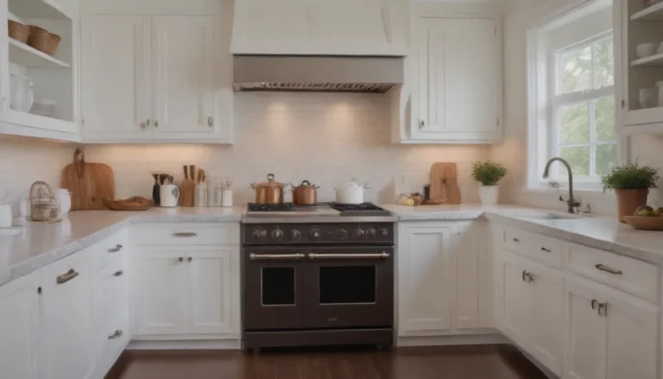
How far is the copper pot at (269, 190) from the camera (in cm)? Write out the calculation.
Edge pixels: (250, 185), (284, 185)
Physical size ~ 23.8 cm
Size in the image = 284 - 250 = 34 px
Focal length ~ 560 px
Depth = focal length * physical size / size in the image = 560 * 23.8 / 34 = 392.0 cm
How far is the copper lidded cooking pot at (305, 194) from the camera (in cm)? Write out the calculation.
Edge pixels: (292, 192), (317, 192)
Physical size ~ 17.7 cm
Size in the image = 317 - 292 = 25 px
Depth = focal length * physical size / size in the image = 560 * 17.7 / 25 = 396.5 cm
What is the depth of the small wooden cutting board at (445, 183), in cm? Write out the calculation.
Edge pixels: (445, 162), (445, 203)
Physical size ~ 32.0 cm
Size in the image = 203 - 162 = 41 px
Depth = focal length * physical size / size in the image = 560 * 32.0 / 41 = 437.1 cm
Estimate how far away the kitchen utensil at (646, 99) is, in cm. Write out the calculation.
Edge pixels: (647, 88), (647, 108)
Physical size ~ 9.2 cm
Size in the image = 108 - 88 = 20 px
Depth = focal length * physical size / size in the image = 560 * 9.2 / 20 = 257.6 cm
